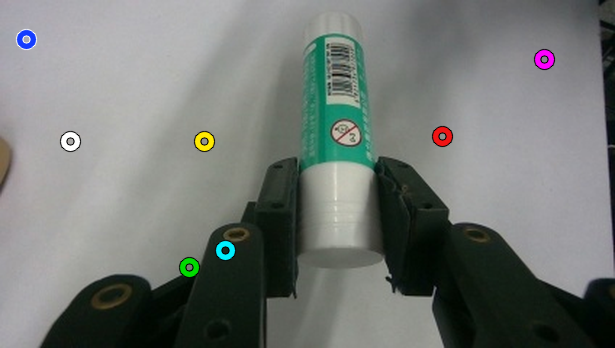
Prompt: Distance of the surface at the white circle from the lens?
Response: around 15.6 cm

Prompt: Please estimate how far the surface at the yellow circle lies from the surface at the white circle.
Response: around 6.5 cm

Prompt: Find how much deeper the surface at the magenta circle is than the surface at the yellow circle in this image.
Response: around 4.1 cm

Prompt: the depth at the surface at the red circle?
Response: around 17.4 cm

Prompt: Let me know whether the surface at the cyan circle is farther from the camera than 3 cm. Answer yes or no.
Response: yes

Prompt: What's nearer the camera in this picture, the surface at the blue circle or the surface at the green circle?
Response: the surface at the green circle

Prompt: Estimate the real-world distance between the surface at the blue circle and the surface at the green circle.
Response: around 16.1 cm

